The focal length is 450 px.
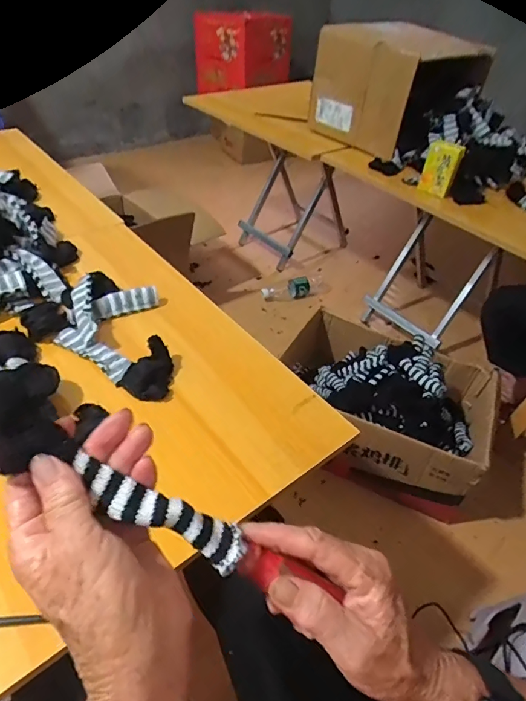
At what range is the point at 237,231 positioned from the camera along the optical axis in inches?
69.01

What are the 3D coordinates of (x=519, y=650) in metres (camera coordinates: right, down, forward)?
(0.323, 0.379, 0.566)

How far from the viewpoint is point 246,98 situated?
1400mm

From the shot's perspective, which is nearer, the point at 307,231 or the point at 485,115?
the point at 485,115

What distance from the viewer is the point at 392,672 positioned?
256 mm

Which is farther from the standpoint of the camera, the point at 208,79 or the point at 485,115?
the point at 208,79

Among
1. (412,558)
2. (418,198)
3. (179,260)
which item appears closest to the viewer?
(412,558)

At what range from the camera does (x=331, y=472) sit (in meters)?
1.037

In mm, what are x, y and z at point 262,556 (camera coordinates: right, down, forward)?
(-1, 125, 273)

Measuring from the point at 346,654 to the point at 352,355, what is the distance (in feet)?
3.169

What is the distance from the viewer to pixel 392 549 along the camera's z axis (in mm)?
968

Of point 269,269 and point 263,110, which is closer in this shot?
point 263,110

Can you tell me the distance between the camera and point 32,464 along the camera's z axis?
0.805 ft

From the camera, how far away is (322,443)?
506mm

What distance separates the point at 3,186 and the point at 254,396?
2.221 ft

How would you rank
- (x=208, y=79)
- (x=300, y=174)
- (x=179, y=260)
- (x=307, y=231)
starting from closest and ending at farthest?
1. (x=179, y=260)
2. (x=300, y=174)
3. (x=307, y=231)
4. (x=208, y=79)

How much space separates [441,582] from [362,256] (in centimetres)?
122.6

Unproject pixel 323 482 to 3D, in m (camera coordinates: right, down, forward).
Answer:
(0.139, 0.303, 1.030)

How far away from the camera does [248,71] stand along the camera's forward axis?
84.23 inches

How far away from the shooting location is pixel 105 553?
0.219 m

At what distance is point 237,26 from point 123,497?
234.4cm

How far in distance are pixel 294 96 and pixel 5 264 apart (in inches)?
38.34

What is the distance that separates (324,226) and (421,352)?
2.858 ft
